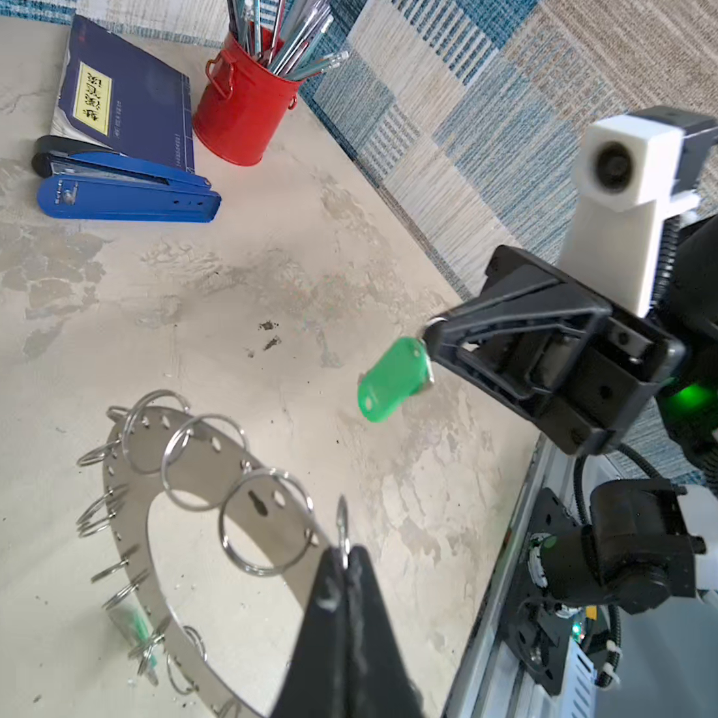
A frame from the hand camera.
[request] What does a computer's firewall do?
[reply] A firewall filters network traffic to block unwanted connections.
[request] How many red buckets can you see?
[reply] I can see one red bucket.
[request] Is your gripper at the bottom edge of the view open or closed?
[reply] My gripper is closed.
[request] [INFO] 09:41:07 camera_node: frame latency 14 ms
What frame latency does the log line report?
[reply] The log line reports a frame latency of 14 ms.
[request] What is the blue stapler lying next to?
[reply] The blue stapler is next to a dark blue notebook.
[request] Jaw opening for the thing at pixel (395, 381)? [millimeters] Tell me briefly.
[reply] The thing at pixel (395, 381) measures 21 mm across.
